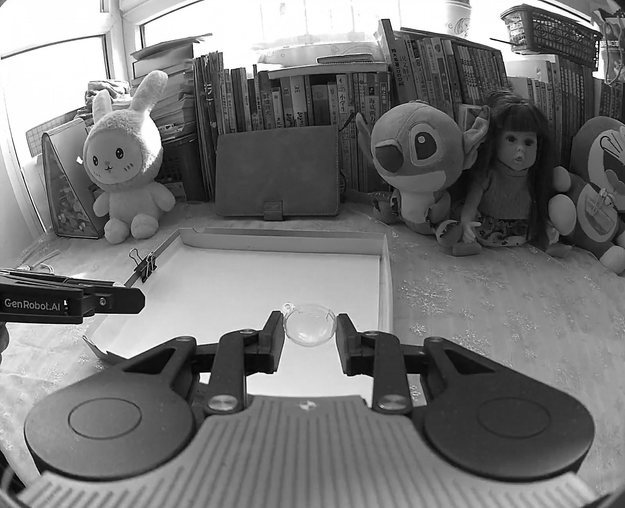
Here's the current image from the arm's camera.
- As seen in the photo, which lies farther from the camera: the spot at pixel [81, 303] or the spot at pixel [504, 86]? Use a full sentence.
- Of the spot at pixel [81, 303] and the spot at pixel [504, 86], the camera is farther from the spot at pixel [504, 86].
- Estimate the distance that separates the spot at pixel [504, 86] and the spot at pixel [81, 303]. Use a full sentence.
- The actual distance between the spot at pixel [504, 86] and the spot at pixel [81, 303] is close to 0.631 m.
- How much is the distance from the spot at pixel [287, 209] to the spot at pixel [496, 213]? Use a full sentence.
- The spot at pixel [287, 209] and the spot at pixel [496, 213] sit about 0.326 m from each other.
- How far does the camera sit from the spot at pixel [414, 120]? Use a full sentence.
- Looking through the camera, the spot at pixel [414, 120] is about 0.321 m away.
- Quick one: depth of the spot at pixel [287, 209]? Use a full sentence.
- The photo places the spot at pixel [287, 209] at a depth of 0.467 m.
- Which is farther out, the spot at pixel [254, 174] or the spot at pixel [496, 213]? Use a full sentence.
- Between the spot at pixel [254, 174] and the spot at pixel [496, 213], the greater distance from the camera belongs to the spot at pixel [254, 174].
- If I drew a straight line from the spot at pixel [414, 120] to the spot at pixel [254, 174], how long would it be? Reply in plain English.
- Straight-line distance, the spot at pixel [414, 120] to the spot at pixel [254, 174]: 0.270 m.
